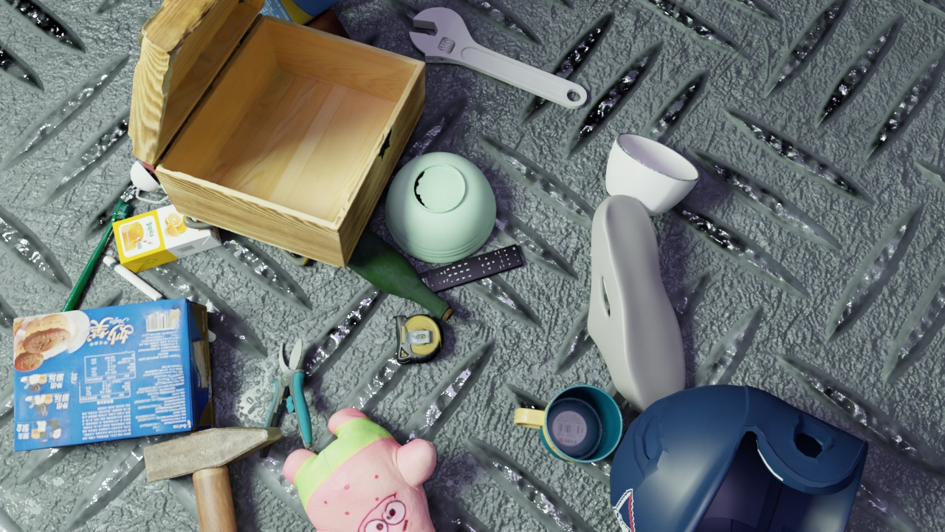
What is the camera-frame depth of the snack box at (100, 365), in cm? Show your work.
Edge pixels: (13, 385), (210, 361)
Physical size across the view ≈ 23.5 cm
Size in pixels = √((210 − 13)² + (385 − 361)²) = 198 px
Focal length ≈ 680 px
Distance = focal length × physical size / size in pixels = 680 × 23.5 / 198 = 80.7 cm
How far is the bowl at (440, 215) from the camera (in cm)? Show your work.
Edge pixels: (384, 206), (496, 206)
Physical size across the view ≈ 14.4 cm
Size in pixels = 496 − 384 = 112 px
Distance = focal length × physical size / size in pixels = 680 × 14.4 / 112 = 87.4 cm
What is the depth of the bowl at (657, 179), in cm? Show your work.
Edge pixels: (609, 151), (691, 190)
Physical size across the view ≈ 11.5 cm
Size in pixels = √((691 − 609)² + (190 − 151)²) = 91 px
Distance = focal length × physical size / size in pixels = 680 × 11.5 / 91 = 85.9 cm
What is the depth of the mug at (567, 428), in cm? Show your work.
Edge pixels: (513, 422), (622, 422)
Physical size across the view ≈ 12.5 cm
Size in pixels = 622 − 513 = 109 px
Distance = focal length × physical size / size in pixels = 680 × 12.5 / 109 = 78.0 cm
